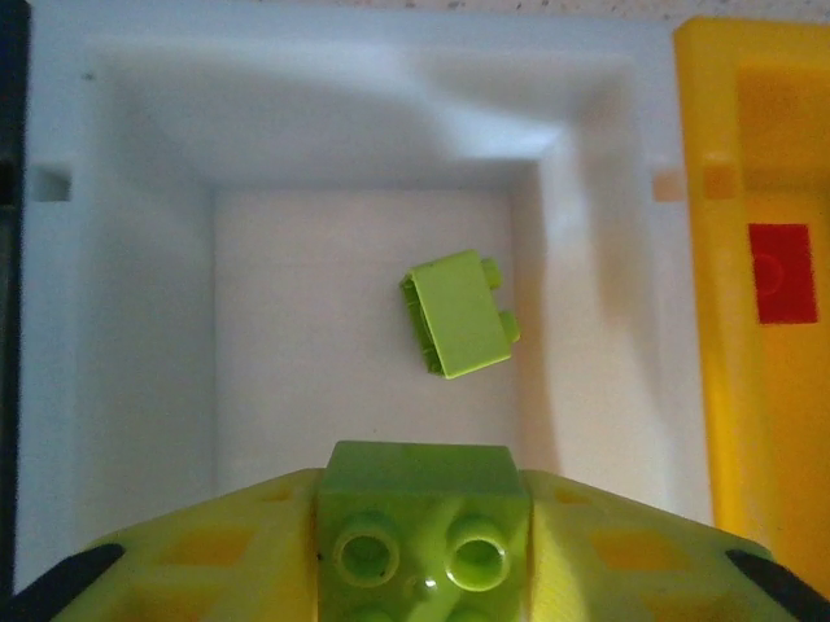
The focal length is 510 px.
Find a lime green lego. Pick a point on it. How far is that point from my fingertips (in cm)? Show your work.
Where the fingertips would meet: at (421, 495), depth ≈ 9.3 cm
Lime green lego: at (422, 498), depth ≈ 7.4 cm
Ahead = object depth − fingertip depth = 7.4 − 9.3 = -1.9 cm
Right of the fingertips ≈ 0.0 cm
Down from the fingertips ≈ -0.6 cm
Straight-line distance = √(ahead² + right² + down²) = √((-1.9)² + 0.0² + (-0.6)²) = 2.0 cm
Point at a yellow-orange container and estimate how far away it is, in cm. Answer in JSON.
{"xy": [726, 390], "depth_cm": 9.3}
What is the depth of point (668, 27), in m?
0.10
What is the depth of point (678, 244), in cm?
9.9
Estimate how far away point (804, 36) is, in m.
0.10
